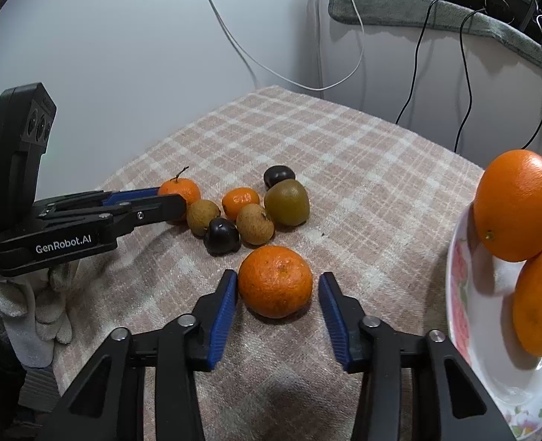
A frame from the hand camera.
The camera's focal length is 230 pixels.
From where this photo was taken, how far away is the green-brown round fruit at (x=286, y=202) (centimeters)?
Roughly 15.4 cm.
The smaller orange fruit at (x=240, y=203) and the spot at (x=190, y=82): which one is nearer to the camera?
The smaller orange fruit at (x=240, y=203).
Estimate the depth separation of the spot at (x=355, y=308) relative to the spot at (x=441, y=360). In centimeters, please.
Roughly 3.6 cm.
